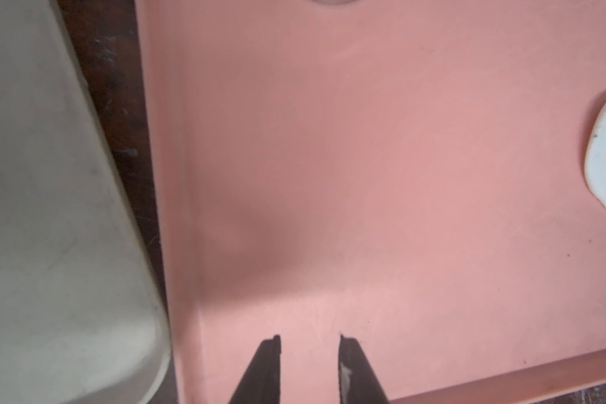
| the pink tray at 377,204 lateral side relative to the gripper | right |
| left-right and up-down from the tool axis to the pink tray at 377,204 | 3.3 cm right, 2.5 cm up |
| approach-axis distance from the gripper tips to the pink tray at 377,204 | 5.4 cm |
